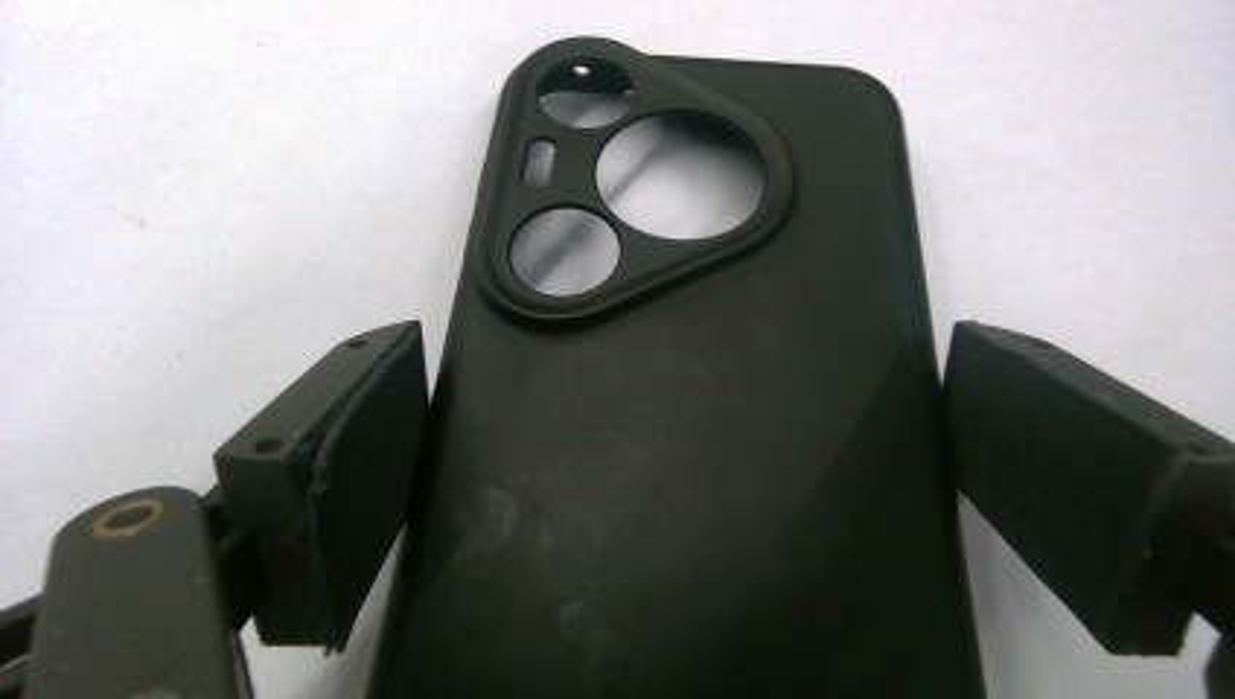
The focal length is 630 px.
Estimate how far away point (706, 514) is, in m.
0.080
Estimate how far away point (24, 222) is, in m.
0.122
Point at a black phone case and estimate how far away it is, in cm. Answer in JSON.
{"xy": [683, 540], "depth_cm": 7.9}
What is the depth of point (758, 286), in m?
0.094
